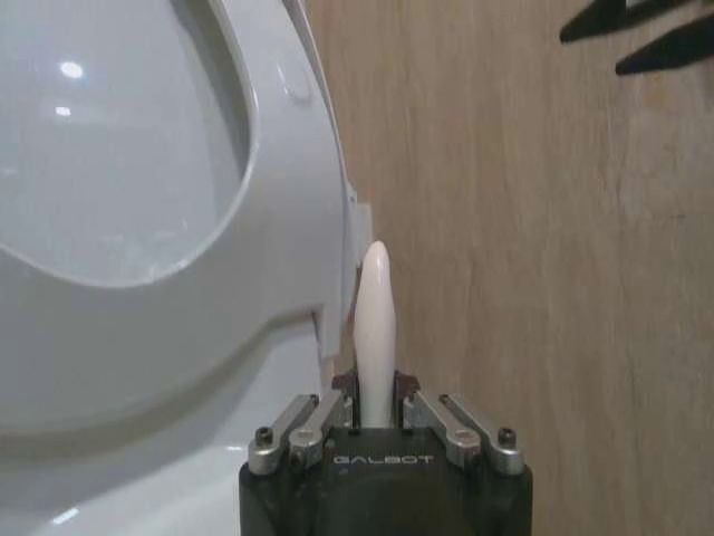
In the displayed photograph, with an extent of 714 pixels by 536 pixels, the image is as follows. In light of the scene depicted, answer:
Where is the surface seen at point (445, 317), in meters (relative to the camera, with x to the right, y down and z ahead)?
(0.150, 0.058, 0.620)

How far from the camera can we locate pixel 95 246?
10.27 inches

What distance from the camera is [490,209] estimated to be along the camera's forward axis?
21.95 inches

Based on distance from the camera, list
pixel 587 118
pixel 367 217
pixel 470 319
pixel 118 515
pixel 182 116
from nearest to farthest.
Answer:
pixel 118 515 → pixel 182 116 → pixel 587 118 → pixel 470 319 → pixel 367 217

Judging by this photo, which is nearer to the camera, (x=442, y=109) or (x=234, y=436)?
(x=234, y=436)

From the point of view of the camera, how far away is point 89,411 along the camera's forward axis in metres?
0.220

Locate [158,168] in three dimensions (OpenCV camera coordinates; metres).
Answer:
(-0.168, -0.066, 0.305)

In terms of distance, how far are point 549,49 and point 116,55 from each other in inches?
20.04

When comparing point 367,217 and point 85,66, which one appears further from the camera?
point 367,217

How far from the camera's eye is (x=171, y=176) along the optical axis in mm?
308

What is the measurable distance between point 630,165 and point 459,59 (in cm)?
27.7

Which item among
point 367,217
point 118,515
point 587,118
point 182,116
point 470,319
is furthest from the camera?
point 367,217

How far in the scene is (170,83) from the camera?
0.324 metres

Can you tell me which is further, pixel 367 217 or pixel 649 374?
pixel 367 217

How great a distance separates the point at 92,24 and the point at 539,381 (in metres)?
0.591

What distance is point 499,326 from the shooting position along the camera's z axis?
555mm

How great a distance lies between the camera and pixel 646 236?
0.424 m

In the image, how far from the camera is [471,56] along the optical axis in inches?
22.41

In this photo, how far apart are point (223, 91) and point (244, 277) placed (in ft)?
0.490

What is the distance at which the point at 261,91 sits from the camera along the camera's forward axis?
301mm

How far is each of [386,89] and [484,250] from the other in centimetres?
30.3

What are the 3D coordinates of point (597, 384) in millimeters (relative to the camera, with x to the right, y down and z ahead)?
(313, 110, 466)

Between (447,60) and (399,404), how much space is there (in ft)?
1.785
